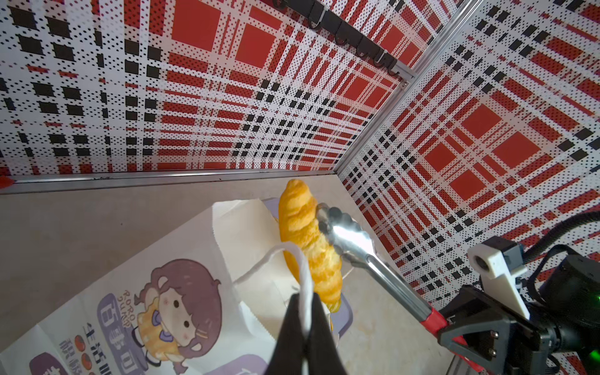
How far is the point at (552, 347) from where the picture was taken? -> 24.0 cm.
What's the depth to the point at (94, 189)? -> 43.9 cm.
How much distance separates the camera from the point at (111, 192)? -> 45.0 cm.
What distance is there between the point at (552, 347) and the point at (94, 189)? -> 76.5 cm.
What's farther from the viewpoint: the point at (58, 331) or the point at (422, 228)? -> The point at (422, 228).
